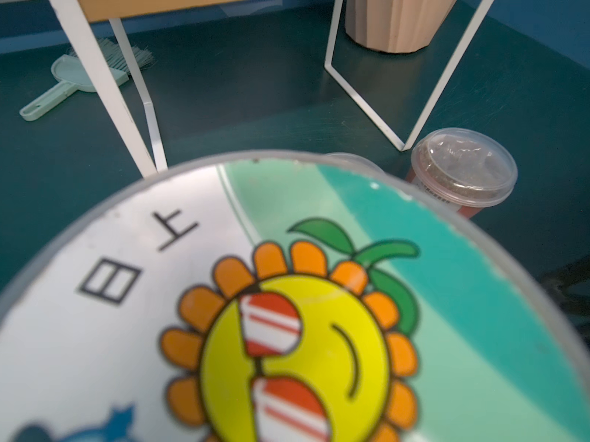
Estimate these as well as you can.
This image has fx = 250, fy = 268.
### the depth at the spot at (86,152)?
Approx. 26.8 cm

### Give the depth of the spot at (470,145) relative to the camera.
Approx. 23.4 cm

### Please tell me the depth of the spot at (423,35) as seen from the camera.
Approx. 43.3 cm

